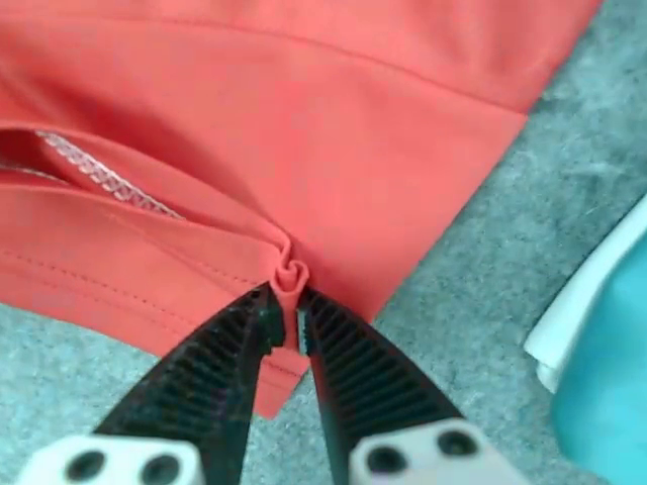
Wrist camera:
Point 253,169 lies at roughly 126 mm from the camera.
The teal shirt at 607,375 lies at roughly 111 mm from the camera.
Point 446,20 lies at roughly 112 mm from the camera.
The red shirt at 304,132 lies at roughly 123 mm from the camera.
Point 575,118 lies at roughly 123 mm from the camera.
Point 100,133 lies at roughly 126 mm from the camera.
